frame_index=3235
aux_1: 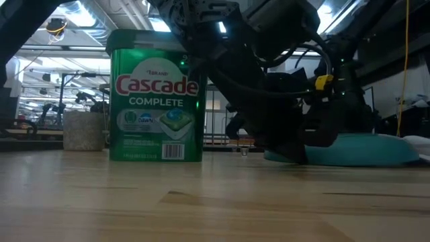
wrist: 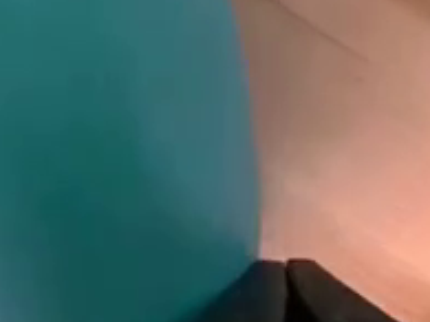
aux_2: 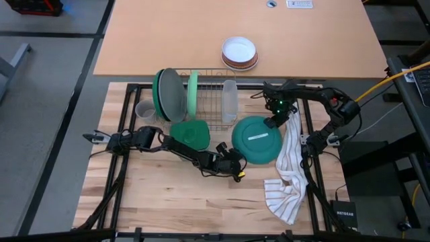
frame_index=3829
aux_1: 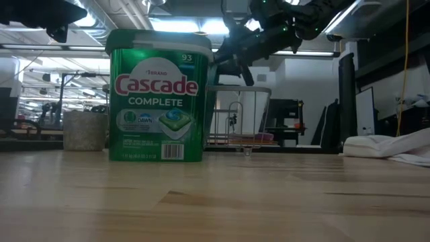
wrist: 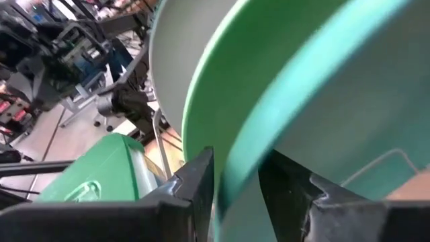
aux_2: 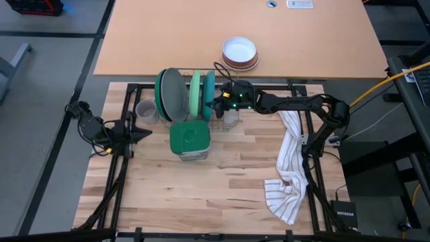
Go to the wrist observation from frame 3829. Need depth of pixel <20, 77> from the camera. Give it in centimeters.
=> The distance from the camera to pixel <20, 77> is 27.4 cm.
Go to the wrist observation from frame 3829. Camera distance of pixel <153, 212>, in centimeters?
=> The range from the camera to pixel <153, 212> is 3.4 cm.
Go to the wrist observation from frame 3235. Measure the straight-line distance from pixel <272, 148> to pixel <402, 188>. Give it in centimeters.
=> The distance separating pixel <272, 148> and pixel <402, 188> is roughly 2.3 cm.
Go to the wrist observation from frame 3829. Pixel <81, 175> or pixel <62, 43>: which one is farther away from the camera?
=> Of pixel <81, 175> and pixel <62, 43>, the one farther from the camera is pixel <62, 43>.
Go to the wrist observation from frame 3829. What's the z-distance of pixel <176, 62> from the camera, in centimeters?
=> Judging by eye, pixel <176, 62> is 25.5 cm from the camera.
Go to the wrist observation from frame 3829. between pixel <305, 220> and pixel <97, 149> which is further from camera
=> Of pixel <305, 220> and pixel <97, 149>, the one with the larger depth is pixel <97, 149>.
